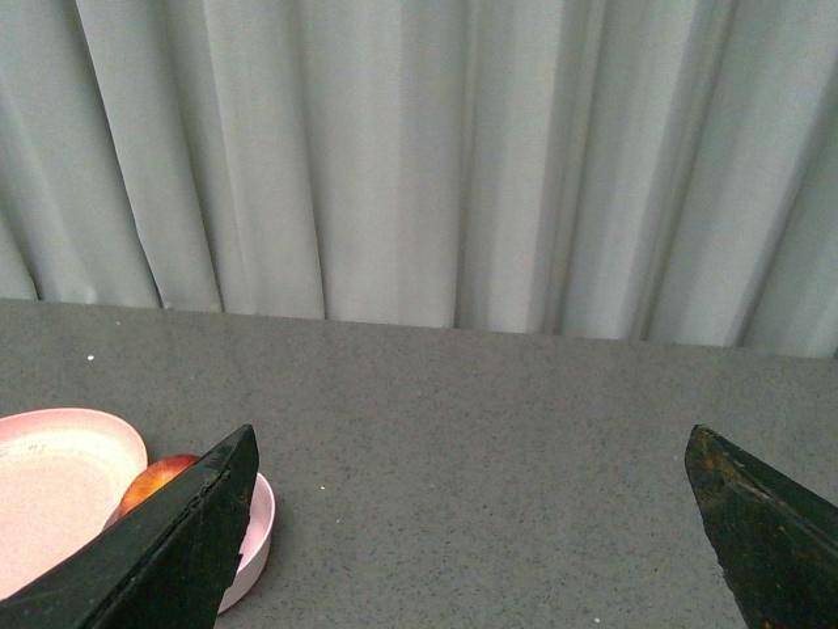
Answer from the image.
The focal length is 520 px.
What's the camera depth reading for the apple at [140, 484]?

35.0 cm.

Left/right offset of the apple at [140, 484] with respect to the end effector?

Left 19.7 cm.

